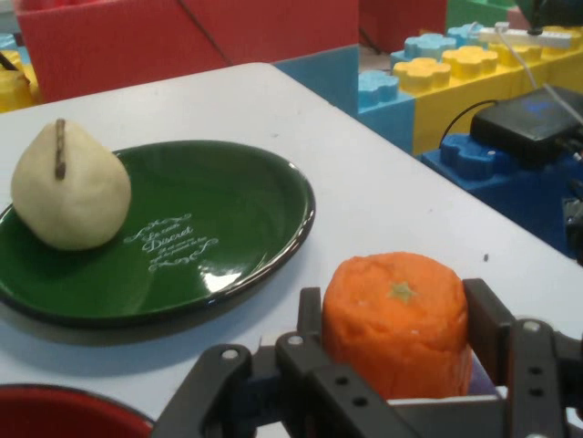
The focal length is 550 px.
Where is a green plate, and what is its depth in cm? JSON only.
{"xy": [221, 212], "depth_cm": 43.5}
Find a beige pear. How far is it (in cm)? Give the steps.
Position in the image: (71, 189)
Edges: (35, 233), (107, 148)
Span in pixels = sqrt((107 - 35)^2 + (233 - 148)^2) = 111 px
Real span ≈ 7.6 cm
Distance = focal length * real span / span in pixels = 550 * 7.6 / 111 = 37.7 cm
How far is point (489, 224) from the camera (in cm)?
41.3
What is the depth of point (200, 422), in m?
0.108
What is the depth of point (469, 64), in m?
1.325
